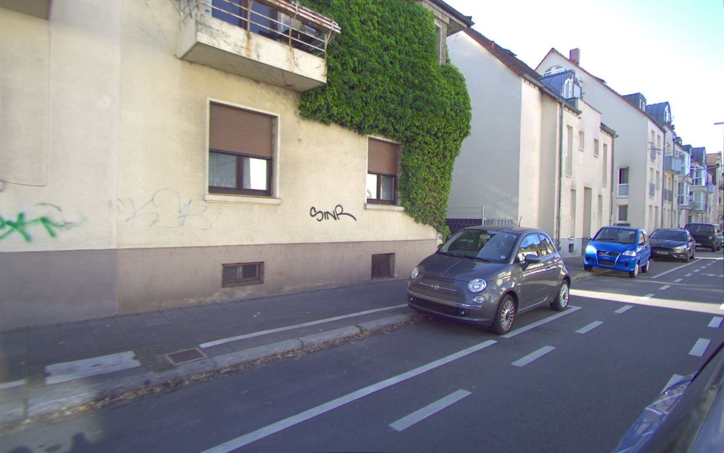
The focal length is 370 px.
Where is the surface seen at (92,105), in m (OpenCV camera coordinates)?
(-3.71, -1.57, 5.25)

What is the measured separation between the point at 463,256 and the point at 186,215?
4.50 metres

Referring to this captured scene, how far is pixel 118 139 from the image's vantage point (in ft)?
17.9

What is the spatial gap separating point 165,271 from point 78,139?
215cm

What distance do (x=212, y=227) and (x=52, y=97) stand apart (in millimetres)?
2696

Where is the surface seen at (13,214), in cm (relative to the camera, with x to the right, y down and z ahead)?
(-435, -9, 473)

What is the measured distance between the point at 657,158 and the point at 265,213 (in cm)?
3236

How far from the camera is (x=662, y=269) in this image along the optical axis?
13.2 m

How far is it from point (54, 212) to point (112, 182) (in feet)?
2.54

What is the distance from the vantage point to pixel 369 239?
8.85m

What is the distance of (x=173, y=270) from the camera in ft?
19.6

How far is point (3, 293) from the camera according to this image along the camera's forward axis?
15.3 feet

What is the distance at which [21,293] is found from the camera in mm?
4779

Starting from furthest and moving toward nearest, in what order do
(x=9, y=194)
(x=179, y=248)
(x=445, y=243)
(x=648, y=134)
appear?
1. (x=648, y=134)
2. (x=445, y=243)
3. (x=179, y=248)
4. (x=9, y=194)

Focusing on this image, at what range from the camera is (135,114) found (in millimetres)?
5580

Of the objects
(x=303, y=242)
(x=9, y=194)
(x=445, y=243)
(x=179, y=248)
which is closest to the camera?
(x=9, y=194)

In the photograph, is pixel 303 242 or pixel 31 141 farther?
pixel 303 242

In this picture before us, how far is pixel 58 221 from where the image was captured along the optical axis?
16.5ft

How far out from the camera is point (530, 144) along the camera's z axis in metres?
15.3

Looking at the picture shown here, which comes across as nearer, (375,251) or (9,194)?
(9,194)

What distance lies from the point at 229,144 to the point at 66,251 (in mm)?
2880

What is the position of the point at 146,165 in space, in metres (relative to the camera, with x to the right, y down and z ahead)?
(-3.22, -0.83, 5.72)
